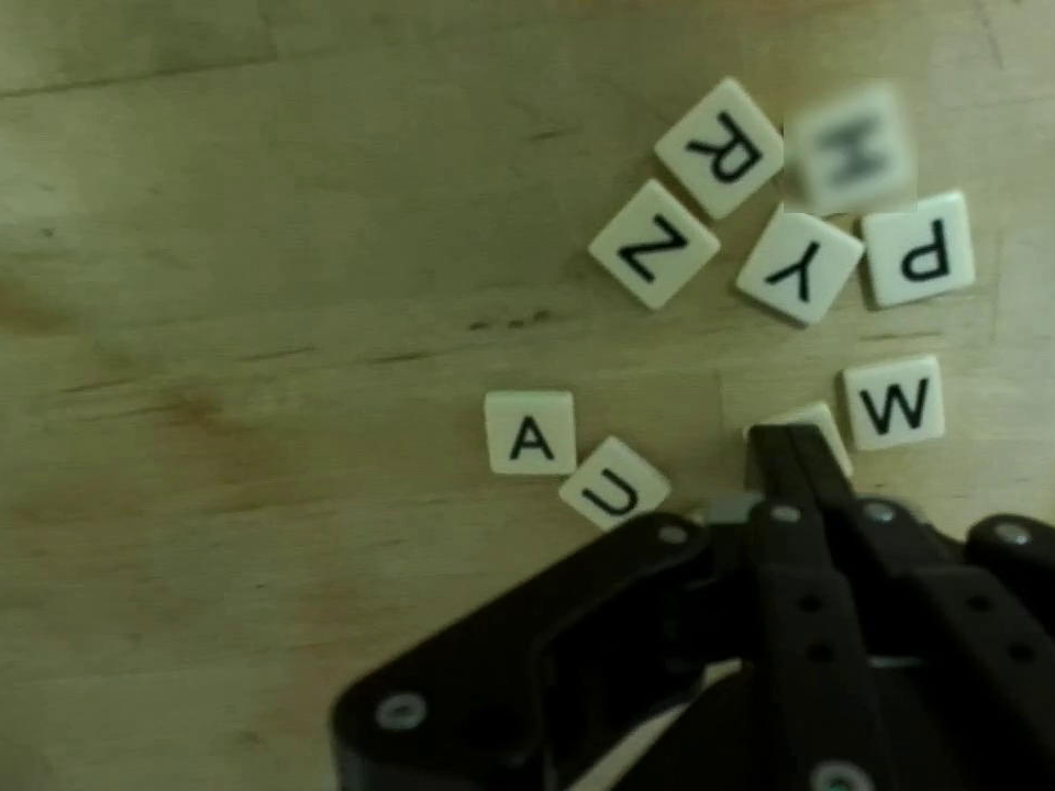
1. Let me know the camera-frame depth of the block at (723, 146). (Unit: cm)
Depth: 14.5 cm.
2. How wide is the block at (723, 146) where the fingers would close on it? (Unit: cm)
About 1.9 cm.
